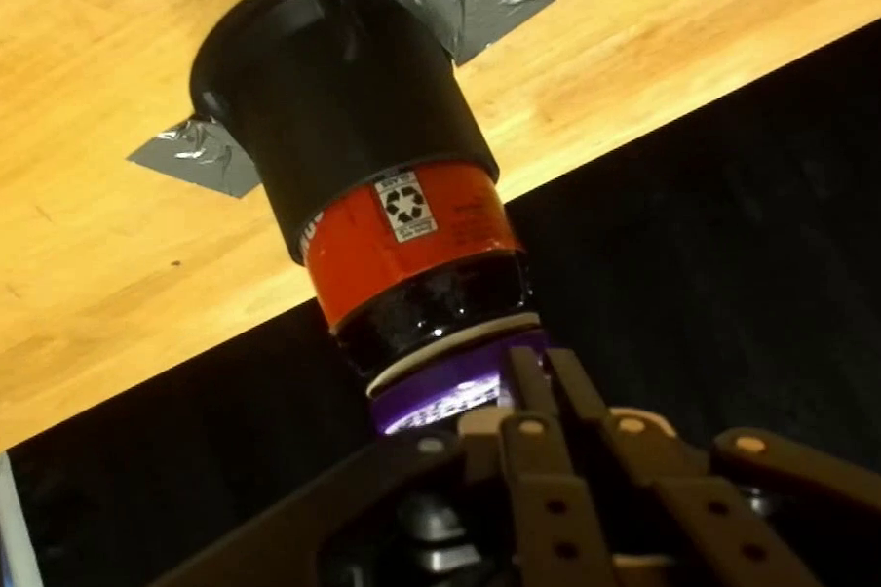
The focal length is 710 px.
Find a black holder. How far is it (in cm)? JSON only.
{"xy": [321, 77], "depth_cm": 23.4}
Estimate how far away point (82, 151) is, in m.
0.267
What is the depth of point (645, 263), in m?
0.800
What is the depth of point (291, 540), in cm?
9.7
